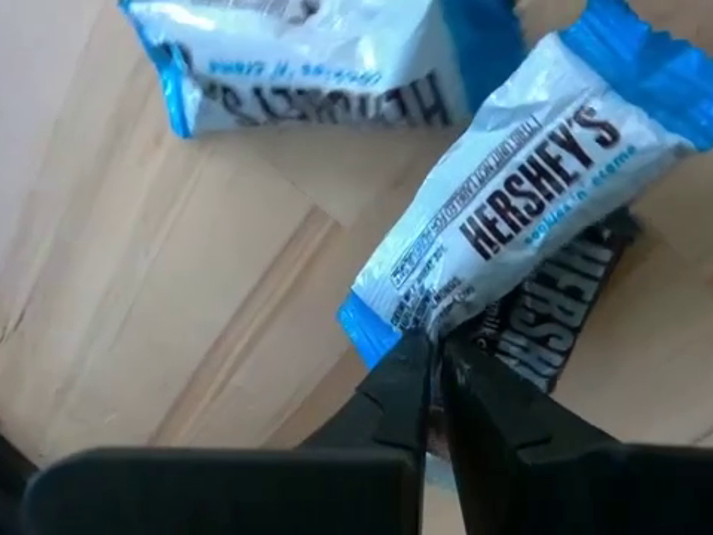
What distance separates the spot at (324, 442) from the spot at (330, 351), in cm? I'd say 7.5 centimeters.
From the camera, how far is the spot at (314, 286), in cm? Looks like 13.2 centimeters.
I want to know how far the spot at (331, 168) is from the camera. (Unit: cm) The spot at (331, 168) sits about 12.0 centimeters away.
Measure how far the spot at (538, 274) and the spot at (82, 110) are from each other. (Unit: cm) Around 13.2 centimeters.
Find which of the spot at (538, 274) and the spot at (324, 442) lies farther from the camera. It would be the spot at (538, 274).
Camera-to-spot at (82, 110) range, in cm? Approximately 14.2 centimeters.
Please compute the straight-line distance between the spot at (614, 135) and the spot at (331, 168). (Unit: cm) That's roughly 6.6 centimeters.
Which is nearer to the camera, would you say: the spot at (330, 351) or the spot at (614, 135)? It looks like the spot at (614, 135) is nearer.
